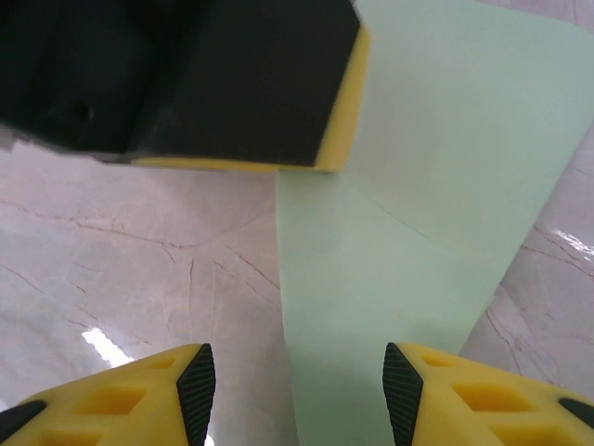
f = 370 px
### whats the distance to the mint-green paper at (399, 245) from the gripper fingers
6.1 centimetres

